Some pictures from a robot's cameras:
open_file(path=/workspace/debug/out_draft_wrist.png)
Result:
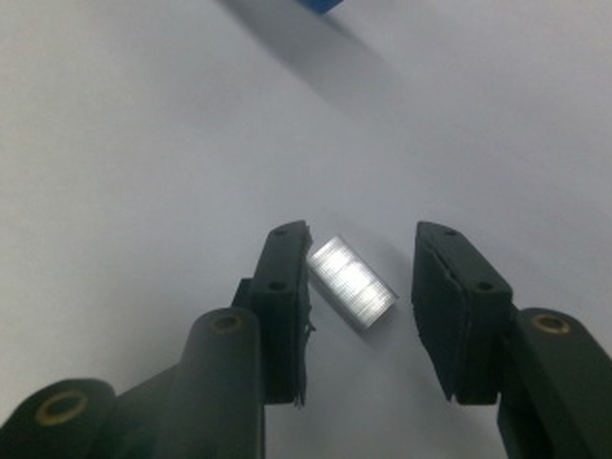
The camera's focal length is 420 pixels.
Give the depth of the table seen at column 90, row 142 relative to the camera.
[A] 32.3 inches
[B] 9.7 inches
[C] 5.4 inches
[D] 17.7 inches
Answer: C
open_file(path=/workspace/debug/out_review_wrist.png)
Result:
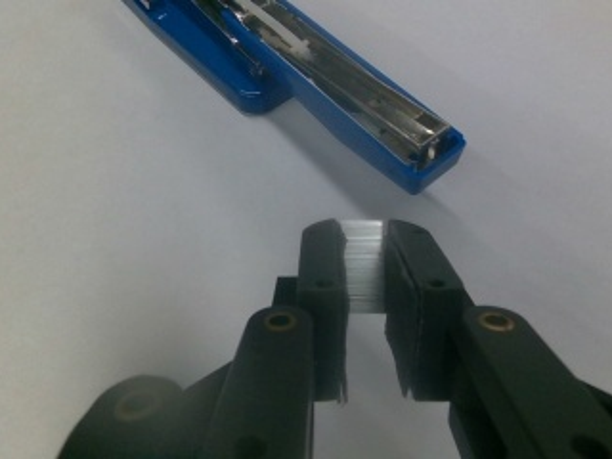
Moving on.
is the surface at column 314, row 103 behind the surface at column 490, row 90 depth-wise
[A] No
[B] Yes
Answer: A
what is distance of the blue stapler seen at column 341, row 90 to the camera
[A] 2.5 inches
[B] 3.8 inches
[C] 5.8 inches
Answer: C
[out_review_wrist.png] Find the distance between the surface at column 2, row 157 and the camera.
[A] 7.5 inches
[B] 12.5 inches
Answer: A
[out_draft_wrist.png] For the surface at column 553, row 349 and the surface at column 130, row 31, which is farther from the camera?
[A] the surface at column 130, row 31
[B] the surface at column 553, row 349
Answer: A
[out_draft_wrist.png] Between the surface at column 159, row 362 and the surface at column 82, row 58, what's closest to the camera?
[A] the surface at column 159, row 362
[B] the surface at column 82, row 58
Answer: A
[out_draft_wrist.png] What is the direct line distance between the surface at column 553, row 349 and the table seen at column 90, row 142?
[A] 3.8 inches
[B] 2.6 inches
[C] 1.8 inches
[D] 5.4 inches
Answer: D
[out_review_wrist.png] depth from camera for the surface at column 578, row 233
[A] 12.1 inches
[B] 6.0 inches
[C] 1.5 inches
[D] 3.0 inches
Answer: B
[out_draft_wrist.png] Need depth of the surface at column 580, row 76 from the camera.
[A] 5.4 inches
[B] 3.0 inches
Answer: A
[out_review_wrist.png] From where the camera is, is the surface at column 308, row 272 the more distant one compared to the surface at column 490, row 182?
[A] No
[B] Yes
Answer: A
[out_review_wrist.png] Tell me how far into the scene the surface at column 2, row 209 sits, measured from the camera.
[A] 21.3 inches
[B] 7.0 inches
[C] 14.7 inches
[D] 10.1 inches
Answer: B
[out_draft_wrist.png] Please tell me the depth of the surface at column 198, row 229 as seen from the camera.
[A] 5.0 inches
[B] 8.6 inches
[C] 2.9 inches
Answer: A
